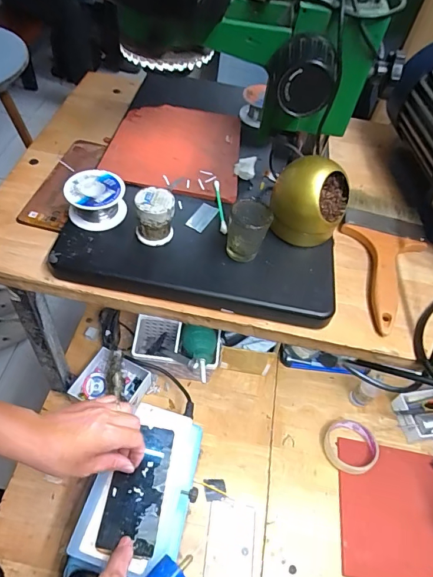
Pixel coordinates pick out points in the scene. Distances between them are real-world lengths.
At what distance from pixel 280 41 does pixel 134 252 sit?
215 millimetres

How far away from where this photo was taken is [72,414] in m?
0.463

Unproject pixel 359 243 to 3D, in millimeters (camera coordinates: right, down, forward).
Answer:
(151, -47, 437)

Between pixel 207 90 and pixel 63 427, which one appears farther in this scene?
pixel 207 90

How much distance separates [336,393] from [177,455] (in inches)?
14.13

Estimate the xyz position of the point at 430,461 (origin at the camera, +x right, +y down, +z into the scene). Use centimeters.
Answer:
(35.6, 29.0, 69.1)

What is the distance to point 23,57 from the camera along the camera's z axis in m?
1.395

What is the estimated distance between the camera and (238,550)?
592 mm

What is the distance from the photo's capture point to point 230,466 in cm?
66.6

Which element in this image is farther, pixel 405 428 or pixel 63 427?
pixel 405 428

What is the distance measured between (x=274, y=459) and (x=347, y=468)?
0.386 feet

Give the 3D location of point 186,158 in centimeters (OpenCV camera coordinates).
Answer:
(-3.5, -14.6, 45.6)

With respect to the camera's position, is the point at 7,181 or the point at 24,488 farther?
the point at 24,488

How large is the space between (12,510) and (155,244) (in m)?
0.493

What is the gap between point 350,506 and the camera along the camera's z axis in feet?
2.112

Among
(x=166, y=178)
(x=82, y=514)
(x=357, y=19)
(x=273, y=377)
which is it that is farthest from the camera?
(x=273, y=377)

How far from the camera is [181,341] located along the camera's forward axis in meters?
0.724

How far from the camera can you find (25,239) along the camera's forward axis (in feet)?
1.281

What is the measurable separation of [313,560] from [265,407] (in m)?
0.238

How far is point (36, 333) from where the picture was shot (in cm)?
56.0

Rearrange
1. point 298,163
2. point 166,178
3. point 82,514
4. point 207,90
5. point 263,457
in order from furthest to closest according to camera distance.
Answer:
point 263,457
point 207,90
point 82,514
point 166,178
point 298,163

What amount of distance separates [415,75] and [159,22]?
1.032 feet

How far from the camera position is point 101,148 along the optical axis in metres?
0.485
